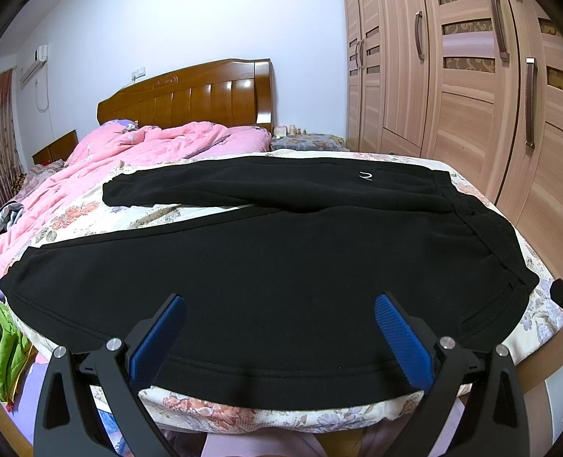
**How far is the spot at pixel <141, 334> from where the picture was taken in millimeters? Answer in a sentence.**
The photo places the spot at pixel <141, 334> at a depth of 71 mm.

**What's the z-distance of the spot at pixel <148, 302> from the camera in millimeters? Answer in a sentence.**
Looking through the camera, the spot at pixel <148, 302> is about 206 mm away.

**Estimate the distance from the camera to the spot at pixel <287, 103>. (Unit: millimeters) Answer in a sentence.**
In camera coordinates, the spot at pixel <287, 103> has a depth of 1662 mm.

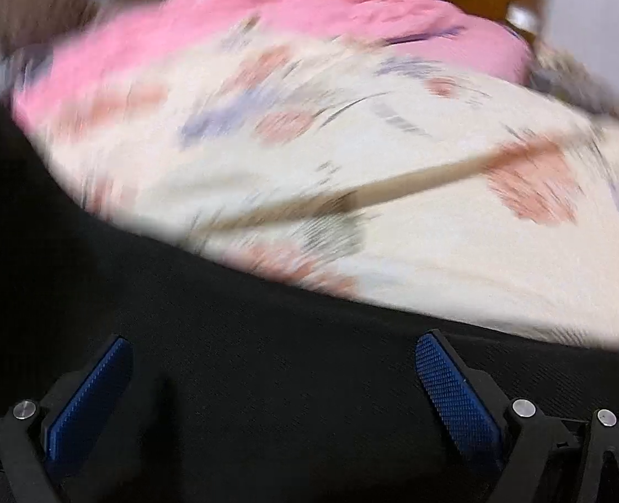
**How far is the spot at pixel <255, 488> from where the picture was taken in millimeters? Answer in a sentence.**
The photo places the spot at pixel <255, 488> at a depth of 88 mm.

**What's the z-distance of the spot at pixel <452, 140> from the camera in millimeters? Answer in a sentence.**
Looking through the camera, the spot at pixel <452, 140> is about 233 mm away.

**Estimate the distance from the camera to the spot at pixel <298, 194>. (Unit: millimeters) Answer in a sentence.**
In camera coordinates, the spot at pixel <298, 194> has a depth of 201 mm.

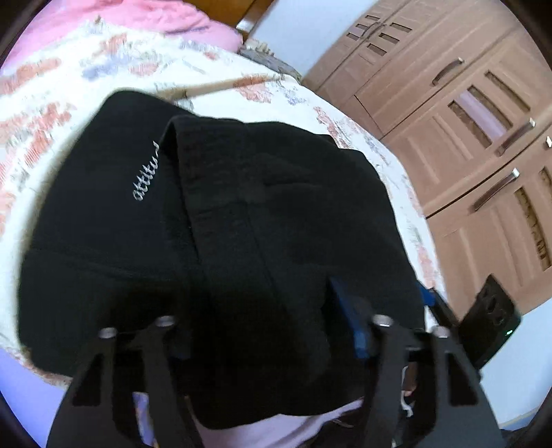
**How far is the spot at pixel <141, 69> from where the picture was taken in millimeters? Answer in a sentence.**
The photo places the spot at pixel <141, 69> at a depth of 194 mm.

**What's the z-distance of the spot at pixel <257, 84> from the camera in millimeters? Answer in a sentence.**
Looking through the camera, the spot at pixel <257, 84> is about 324 mm away.

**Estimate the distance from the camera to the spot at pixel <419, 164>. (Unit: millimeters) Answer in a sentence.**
In camera coordinates, the spot at pixel <419, 164> has a depth of 597 mm.

